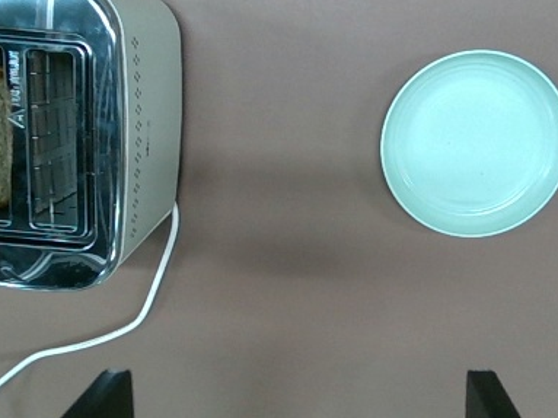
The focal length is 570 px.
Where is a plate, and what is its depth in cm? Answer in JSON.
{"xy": [474, 150], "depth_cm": 60.7}
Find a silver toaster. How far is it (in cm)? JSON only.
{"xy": [86, 48], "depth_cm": 41.2}
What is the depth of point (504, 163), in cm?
61.0
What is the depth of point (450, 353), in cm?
66.7
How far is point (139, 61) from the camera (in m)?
0.455
